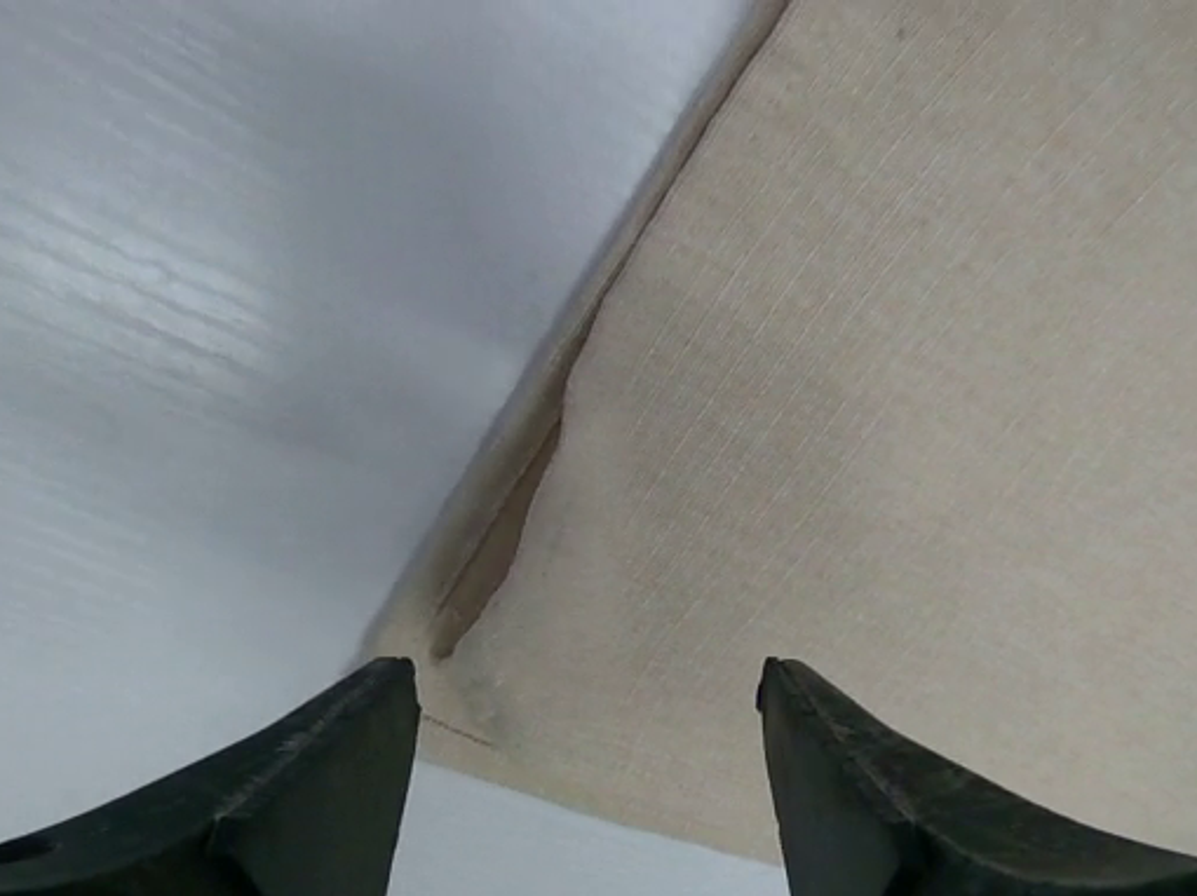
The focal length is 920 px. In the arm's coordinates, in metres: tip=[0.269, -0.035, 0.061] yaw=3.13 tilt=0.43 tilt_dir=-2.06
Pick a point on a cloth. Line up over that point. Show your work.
Cloth: pixel (970, 388)
Where the gripper would land: (544, 533)
Gap right in the picture ≈ 0.095 m
Gap up in the picture ≈ 0.025 m
Picture right, in the arm's axes = (cos(yaw), sin(yaw)) = (cos(3.13), sin(3.13)) = (-1.000, 0.012)
Picture up, in the arm's axes = (-sin(yaw), cos(yaw)) = (-0.012, -1.000)
Move = gap right × picture right + gap up × picture up = 0.095 × (-1.000, 0.012) + 0.025 × (-0.012, -1.000) = (-0.095, -0.024) m
Target = tip + move = (0.269, -0.035) + (-0.095, -0.024) = (0.174, -0.059) m
Length of the move = √((-0.095)² + (-0.024)²) = 0.098 m
Lined up before moving (within 0.02 m)? 0.098 ≥ 0.02, so no
